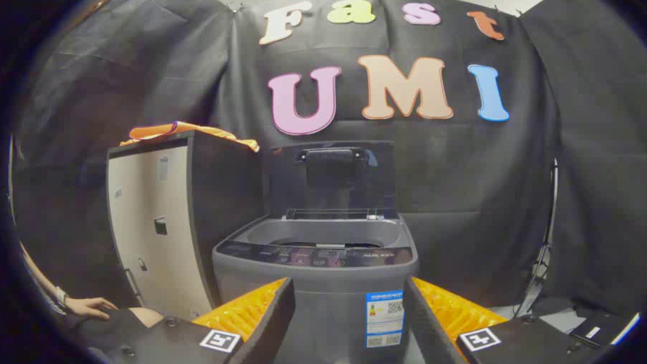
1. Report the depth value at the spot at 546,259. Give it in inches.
25.5 inches
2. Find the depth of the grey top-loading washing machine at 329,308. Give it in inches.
12.4 inches
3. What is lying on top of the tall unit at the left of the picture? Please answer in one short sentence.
It is a piece of orange cloth.
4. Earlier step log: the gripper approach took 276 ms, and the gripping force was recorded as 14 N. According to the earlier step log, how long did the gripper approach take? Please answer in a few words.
276 ms
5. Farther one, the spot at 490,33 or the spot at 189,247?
the spot at 490,33
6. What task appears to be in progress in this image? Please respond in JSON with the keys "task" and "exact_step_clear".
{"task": "using a gripper to interact with a washing machine", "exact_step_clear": false}
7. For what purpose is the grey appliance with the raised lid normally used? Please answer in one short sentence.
It is normally used for washing clothes.
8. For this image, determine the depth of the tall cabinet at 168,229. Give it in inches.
15.3 inches
